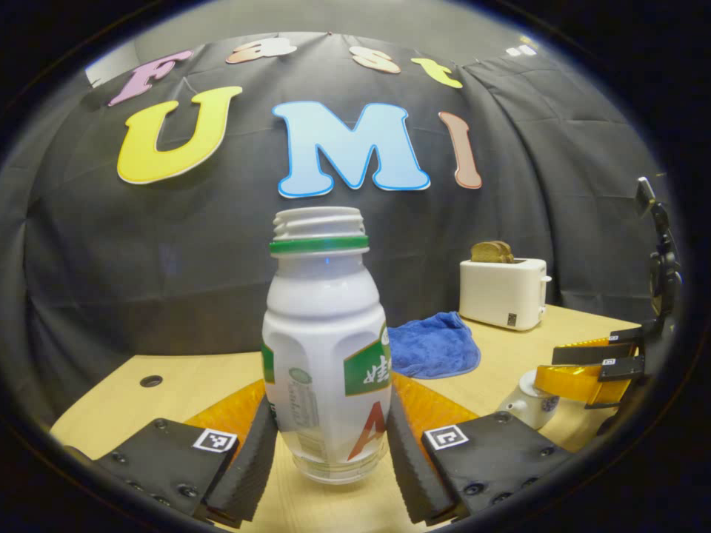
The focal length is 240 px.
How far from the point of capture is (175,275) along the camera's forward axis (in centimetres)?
31.7

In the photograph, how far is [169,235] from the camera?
30.9 cm

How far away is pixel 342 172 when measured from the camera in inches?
16.10

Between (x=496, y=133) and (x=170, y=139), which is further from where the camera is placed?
(x=496, y=133)

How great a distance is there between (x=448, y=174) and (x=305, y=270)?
0.556 m

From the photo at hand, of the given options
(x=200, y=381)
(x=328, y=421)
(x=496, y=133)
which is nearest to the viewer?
(x=328, y=421)

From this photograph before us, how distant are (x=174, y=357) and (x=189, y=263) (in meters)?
0.240

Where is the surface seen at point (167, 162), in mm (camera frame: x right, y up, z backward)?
(-342, 229, -292)

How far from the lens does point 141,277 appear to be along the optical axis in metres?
0.290

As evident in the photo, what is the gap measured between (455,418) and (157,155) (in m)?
0.570

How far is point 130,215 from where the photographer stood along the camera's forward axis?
10.74 inches

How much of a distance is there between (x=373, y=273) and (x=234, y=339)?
0.995 feet

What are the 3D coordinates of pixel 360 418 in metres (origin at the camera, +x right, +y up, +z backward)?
(0.005, -0.074, -0.082)

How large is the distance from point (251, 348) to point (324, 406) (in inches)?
15.19

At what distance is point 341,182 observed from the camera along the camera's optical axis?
16.23 inches

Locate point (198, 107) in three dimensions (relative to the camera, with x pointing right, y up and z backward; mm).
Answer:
(-319, 401, -306)

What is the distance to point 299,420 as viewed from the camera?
0.079 metres

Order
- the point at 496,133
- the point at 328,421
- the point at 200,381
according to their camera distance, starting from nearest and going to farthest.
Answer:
the point at 328,421 < the point at 200,381 < the point at 496,133

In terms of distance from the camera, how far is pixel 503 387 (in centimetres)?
22.7

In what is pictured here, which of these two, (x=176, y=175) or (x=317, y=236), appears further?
(x=176, y=175)

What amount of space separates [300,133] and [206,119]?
20.8 centimetres

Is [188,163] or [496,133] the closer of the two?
[188,163]

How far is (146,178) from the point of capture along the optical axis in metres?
0.277
